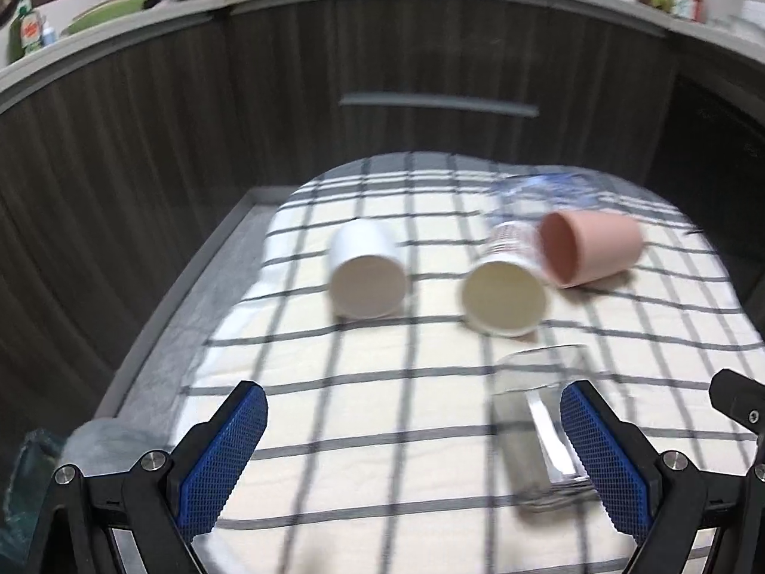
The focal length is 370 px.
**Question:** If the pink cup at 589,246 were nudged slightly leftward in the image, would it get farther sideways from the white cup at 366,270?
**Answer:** no

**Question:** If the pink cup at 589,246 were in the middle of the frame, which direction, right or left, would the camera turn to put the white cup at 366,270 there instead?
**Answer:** left

